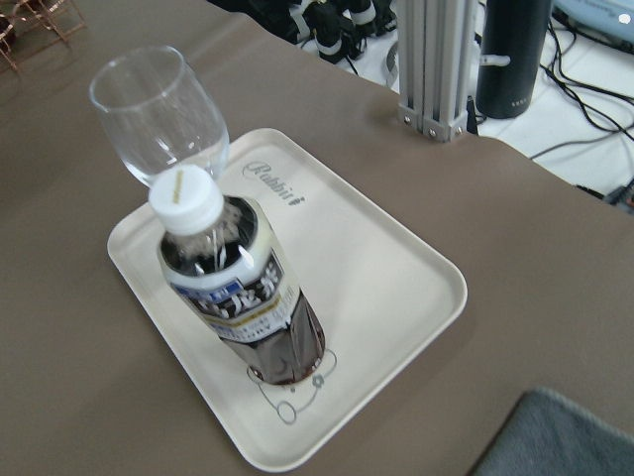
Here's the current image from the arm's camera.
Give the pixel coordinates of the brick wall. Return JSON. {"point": null}
